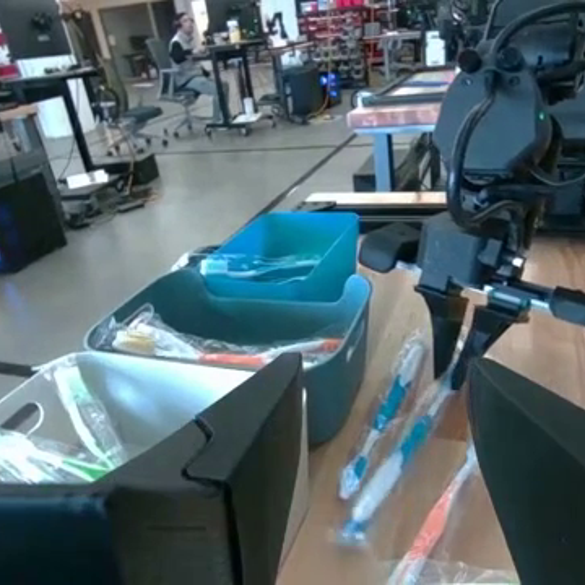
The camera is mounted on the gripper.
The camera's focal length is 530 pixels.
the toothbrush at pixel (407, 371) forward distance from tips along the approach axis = 29.4 centimeters
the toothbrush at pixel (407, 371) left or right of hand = right
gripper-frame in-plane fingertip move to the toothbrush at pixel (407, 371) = right 4.5 centimeters, down 15.2 centimeters
